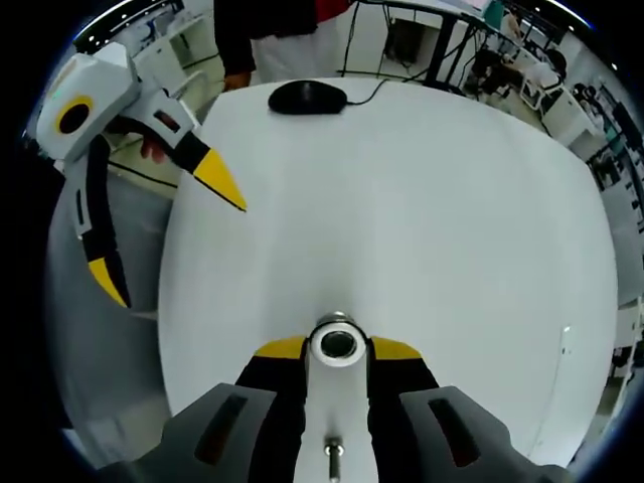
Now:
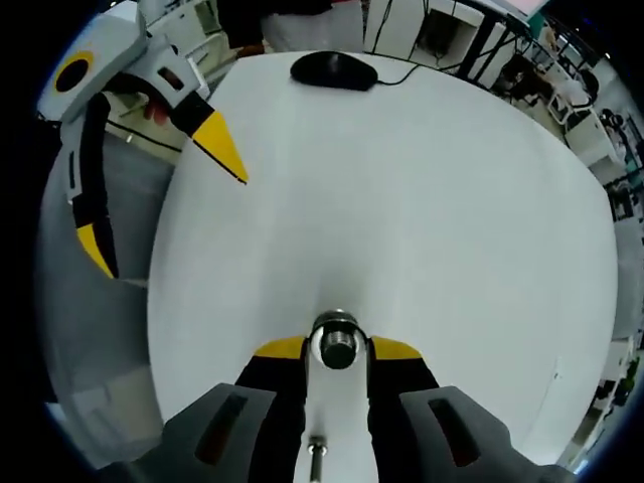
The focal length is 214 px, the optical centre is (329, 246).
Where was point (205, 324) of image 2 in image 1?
[216, 341]
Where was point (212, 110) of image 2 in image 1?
[208, 148]
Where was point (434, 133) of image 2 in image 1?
[405, 143]
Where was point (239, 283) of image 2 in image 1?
[244, 299]
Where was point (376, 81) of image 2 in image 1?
[346, 102]
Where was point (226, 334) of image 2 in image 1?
[236, 348]
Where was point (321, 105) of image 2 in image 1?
[300, 132]
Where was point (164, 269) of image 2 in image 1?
[172, 295]
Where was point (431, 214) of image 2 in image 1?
[410, 217]
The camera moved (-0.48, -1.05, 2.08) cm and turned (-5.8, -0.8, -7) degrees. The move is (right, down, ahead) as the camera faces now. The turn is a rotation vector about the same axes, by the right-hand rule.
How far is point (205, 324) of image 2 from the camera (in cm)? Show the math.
In image 1: (216, 341)
Lens distortion: too large to triangulate
Depth by eye ≈ 16.9 cm
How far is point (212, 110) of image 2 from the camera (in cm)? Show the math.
In image 1: (208, 148)
Lens distortion: too large to triangulate
Depth by eye ≈ 9.2 cm
